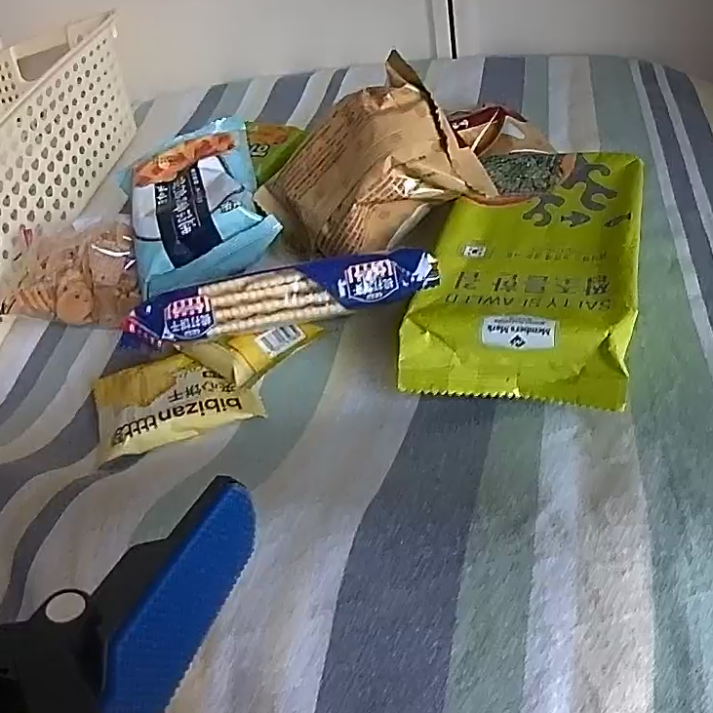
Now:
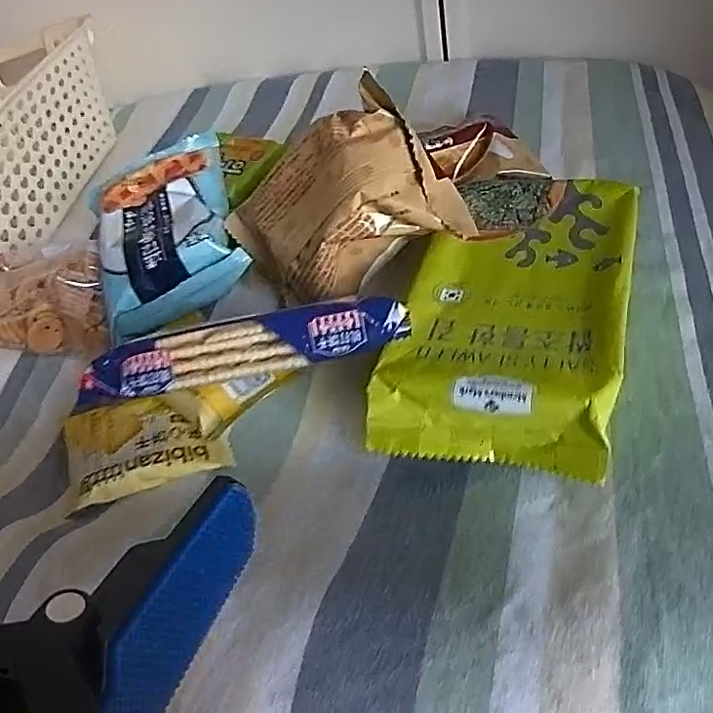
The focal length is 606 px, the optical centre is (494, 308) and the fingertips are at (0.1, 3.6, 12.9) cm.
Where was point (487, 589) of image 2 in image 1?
[520, 502]
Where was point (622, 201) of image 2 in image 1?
[628, 169]
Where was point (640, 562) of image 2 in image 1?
[663, 478]
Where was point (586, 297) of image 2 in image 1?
[599, 249]
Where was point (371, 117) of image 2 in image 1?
[398, 91]
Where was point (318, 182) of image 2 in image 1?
[348, 151]
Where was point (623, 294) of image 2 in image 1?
[634, 246]
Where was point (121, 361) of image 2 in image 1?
[163, 306]
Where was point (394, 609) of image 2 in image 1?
[433, 521]
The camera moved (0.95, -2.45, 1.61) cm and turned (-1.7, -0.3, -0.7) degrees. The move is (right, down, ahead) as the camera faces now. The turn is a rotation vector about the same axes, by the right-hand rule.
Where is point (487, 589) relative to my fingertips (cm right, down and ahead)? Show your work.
Match in image 1: (520, 502)
Lens distortion: too large to triangulate
Depth by eye ~ 14.6 cm
Right of the camera ~ -0.2 cm
Down from the camera ~ 7.4 cm
From the fingertips = (right, down, depth) - fingertips = (-0.2, 7.4, 14.6) - (0.1, 3.6, 12.9) = (-0.3, 3.8, 1.7) cm
Is that point where the fingertips would close? no
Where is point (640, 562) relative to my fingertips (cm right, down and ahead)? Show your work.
Match in image 1: (663, 478)
Lens distortion: too large to triangulate
Depth by eye ~ 15.1 cm
Right of the camera ~ 4.0 cm
Down from the camera ~ 6.9 cm
From the fingertips = (right, down, depth) - fingertips = (4.0, 6.9, 15.1) - (0.1, 3.6, 12.9) = (3.9, 3.3, 2.2) cm
Is that point where the fingertips would close? no
